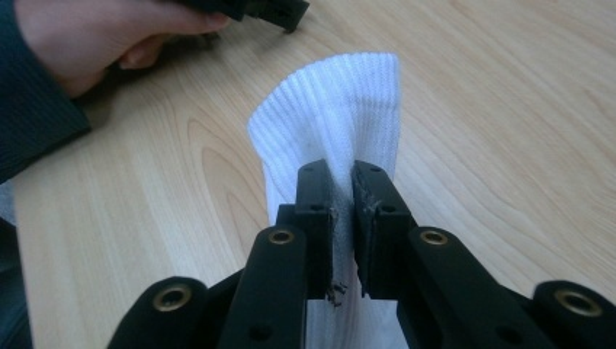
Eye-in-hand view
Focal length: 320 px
**From where this photo was taken, how far away is the white ribbed sock (centimeters)? Roughly is fine. Leave out the unit. If it isn't there, say skip.**
10

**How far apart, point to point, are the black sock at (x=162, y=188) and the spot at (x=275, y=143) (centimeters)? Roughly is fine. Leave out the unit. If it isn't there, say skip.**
skip

